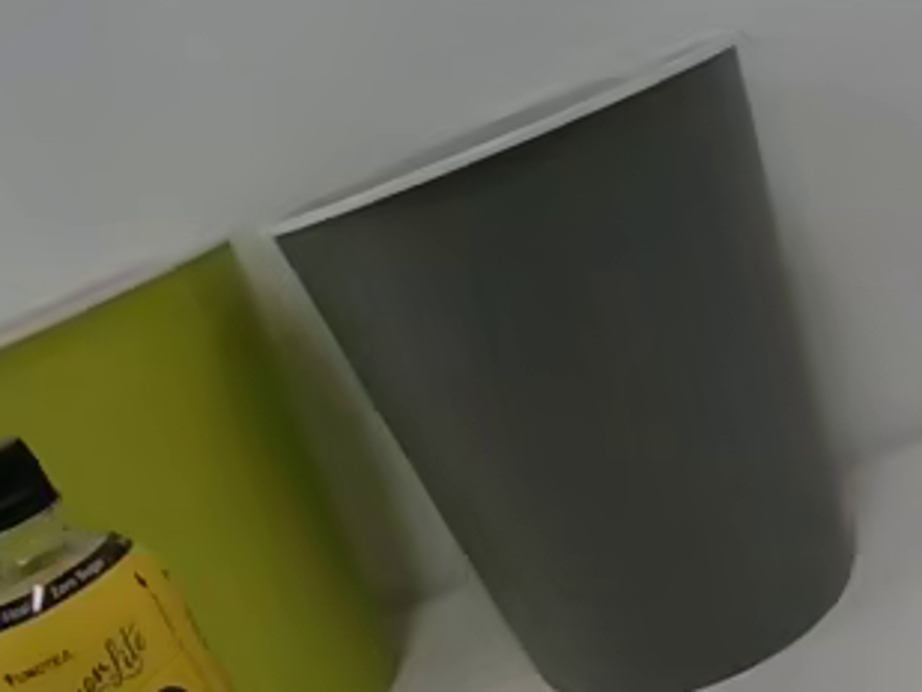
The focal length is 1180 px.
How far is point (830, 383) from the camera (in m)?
0.611
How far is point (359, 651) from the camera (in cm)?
55.9
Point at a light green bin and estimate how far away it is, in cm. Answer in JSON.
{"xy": [177, 410], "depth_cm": 47.2}
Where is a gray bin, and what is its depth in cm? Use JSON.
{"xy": [604, 362], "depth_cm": 41.7}
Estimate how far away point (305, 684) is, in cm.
52.6
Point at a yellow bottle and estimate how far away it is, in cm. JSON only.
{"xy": [88, 669], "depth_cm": 33.0}
